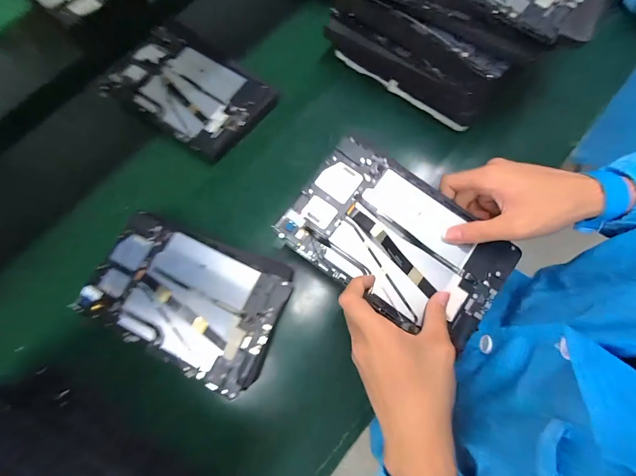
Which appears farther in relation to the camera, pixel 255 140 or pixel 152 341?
pixel 255 140

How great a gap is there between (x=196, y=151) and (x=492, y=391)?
467 mm

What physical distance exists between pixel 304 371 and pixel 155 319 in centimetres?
19.8

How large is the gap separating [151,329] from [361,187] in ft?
1.020

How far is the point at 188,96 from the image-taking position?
17.68 inches

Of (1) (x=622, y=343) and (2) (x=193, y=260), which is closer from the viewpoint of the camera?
(1) (x=622, y=343)

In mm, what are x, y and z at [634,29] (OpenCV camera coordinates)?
(503, -331, 451)

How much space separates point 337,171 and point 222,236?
18.1 cm

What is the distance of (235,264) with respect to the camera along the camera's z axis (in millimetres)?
367

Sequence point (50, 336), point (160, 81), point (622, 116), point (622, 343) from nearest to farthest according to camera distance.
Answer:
point (622, 343)
point (50, 336)
point (160, 81)
point (622, 116)

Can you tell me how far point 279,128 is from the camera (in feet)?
1.473

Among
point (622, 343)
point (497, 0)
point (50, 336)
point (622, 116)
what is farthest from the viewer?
point (622, 116)

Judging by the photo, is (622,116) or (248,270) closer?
(248,270)

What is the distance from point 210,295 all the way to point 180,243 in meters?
0.081

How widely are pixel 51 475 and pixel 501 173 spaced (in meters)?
0.488

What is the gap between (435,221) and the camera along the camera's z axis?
395 mm

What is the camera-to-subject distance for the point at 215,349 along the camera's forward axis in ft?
1.131

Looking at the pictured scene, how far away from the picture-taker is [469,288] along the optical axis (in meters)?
0.310

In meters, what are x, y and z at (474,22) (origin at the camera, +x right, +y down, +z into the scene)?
(0.184, -0.254, 0.335)

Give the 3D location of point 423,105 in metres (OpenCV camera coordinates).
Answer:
(0.161, -0.202, 0.432)

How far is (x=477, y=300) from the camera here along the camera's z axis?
304 mm

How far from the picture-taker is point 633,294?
0.704 ft

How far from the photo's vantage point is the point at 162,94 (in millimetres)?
453
